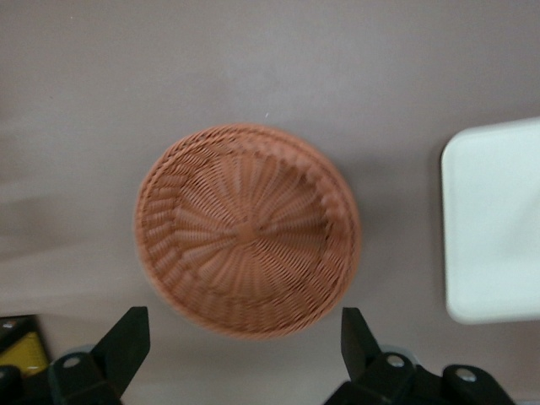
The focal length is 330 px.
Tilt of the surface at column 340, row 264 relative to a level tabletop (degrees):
58
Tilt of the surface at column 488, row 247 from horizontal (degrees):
0
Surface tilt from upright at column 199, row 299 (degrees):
32
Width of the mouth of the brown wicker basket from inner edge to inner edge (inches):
10.8
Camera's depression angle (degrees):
74
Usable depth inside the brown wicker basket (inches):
1.8
